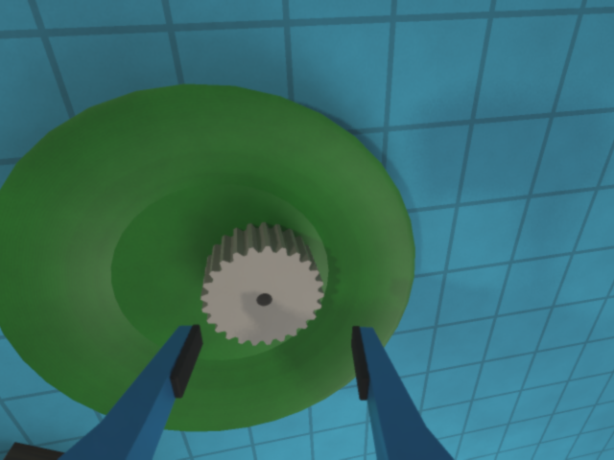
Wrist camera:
- distance camera to the gear at pixel 257,277: 5.2 inches
- spatial distance the spot at 195,1 to the gear at pixel 257,277: 3.9 inches
- camera range to the plate at pixel 151,228: 5.5 inches
- depth difference (the spot at 426,356 farther than the spot at 467,89): 2.8 inches
- farther from camera (the spot at 534,407 vs the spot at 195,1): the spot at 534,407
- the spot at 200,171 z distance from camera: 5.1 inches
- the spot at 250,207 distance from lens: 5.6 inches
- viewer distance to the spot at 490,19: 5.2 inches
